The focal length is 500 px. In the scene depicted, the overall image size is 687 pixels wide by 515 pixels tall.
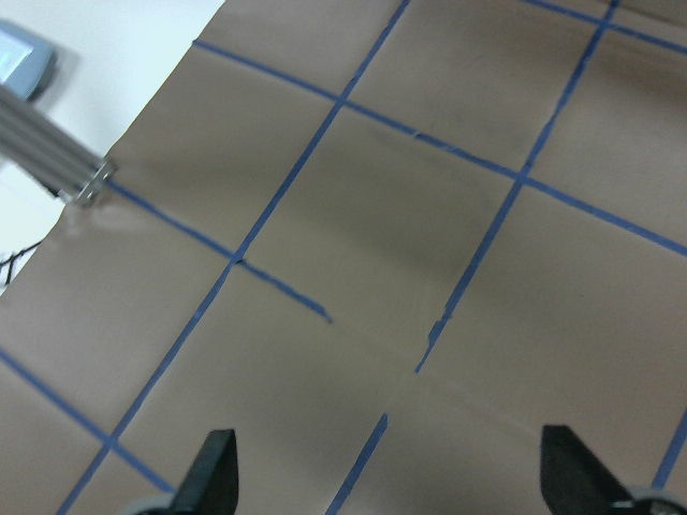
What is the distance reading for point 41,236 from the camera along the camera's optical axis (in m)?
0.660

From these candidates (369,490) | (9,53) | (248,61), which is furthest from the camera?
(9,53)

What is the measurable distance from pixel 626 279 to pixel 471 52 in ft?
1.075

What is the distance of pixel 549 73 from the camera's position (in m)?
0.596

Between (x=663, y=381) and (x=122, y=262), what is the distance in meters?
0.599

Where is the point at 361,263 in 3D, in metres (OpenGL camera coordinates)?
(0.017, -0.004, -0.557)

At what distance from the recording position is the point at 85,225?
2.053 ft

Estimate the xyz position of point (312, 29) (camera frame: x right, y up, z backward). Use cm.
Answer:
(-4.5, 30.9, -66.8)

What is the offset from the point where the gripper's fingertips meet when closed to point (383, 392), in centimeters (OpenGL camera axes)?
(2.6, -7.9, -35.1)

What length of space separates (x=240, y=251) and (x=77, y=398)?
24.4 cm

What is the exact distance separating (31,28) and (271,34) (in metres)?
0.523

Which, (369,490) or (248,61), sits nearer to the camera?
(369,490)

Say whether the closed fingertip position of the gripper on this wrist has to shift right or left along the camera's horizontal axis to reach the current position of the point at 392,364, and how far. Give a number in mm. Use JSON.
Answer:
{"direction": "right", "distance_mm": 35}

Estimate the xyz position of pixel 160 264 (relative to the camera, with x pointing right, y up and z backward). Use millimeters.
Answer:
(-221, -6, -593)

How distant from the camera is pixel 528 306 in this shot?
517 mm

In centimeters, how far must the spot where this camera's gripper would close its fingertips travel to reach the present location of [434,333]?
37.1

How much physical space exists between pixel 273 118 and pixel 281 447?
39.3 cm

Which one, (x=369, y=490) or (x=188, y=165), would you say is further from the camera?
(x=188, y=165)

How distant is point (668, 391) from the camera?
1.553 ft

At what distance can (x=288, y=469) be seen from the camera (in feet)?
1.647

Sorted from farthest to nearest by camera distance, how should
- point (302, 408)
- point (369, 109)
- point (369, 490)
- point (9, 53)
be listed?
point (9, 53) > point (369, 109) > point (302, 408) > point (369, 490)

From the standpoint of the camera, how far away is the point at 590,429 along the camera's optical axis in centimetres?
47.3

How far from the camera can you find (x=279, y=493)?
0.497 metres

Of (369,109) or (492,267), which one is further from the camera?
(369,109)

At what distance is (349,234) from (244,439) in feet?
0.812

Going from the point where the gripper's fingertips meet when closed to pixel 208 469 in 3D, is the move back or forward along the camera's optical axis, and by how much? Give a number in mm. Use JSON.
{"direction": "back", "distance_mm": 39}

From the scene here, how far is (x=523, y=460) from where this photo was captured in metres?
0.474
